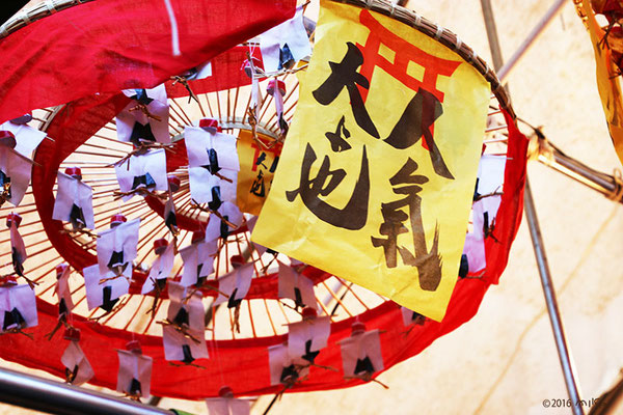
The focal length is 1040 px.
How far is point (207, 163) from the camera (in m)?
1.94
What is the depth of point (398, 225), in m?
1.85
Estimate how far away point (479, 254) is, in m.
2.19
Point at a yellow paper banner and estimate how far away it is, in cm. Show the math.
Location: (254, 171)
Edges: (251, 213), (258, 134)
Span in the image = √((258 − 251)² + (213 − 134)²) = 79 px
Actual span ≈ 16.0 cm
Depth = focal length × actual span ÷ span in the image = 1040 × 16.0 ÷ 79 = 210.6 cm
